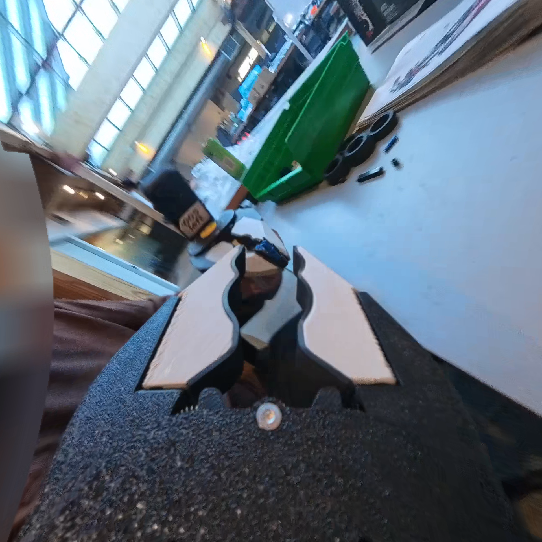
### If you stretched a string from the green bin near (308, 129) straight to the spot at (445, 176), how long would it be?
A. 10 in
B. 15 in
A. 10 in

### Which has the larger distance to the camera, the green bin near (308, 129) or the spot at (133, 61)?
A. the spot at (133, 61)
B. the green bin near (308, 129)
A. the spot at (133, 61)

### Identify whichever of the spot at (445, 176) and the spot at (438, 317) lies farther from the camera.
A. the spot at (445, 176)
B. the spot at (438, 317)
A. the spot at (445, 176)

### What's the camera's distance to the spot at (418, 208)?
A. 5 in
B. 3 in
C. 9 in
C. 9 in

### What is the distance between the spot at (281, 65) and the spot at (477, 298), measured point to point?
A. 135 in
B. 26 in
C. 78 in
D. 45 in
A. 135 in

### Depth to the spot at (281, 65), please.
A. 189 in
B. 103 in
B. 103 in

